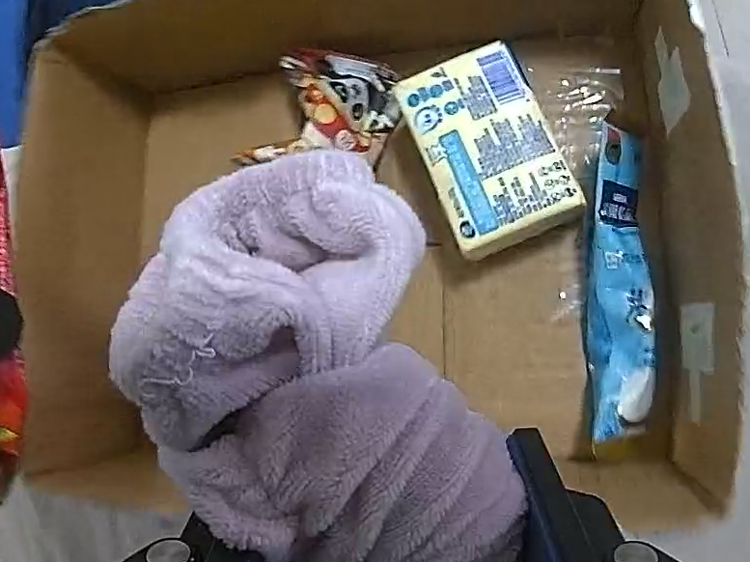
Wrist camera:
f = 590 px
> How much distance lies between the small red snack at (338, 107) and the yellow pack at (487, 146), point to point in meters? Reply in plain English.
Between the small red snack and the yellow pack, the distance is 0.087 m.
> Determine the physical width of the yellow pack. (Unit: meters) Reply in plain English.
The yellow pack is roughly 0.063 m across.
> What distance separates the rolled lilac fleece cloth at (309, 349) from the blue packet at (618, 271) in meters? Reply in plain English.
As the crow flies, the rolled lilac fleece cloth to the blue packet is 0.223 m.
